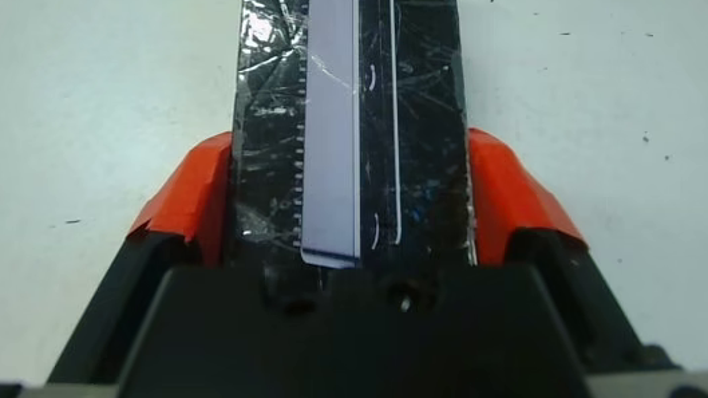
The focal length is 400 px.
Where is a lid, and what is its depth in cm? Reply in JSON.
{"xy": [348, 95], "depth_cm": 10.9}
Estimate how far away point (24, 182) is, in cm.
12.6
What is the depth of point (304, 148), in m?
0.106
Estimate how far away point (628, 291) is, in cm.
12.0
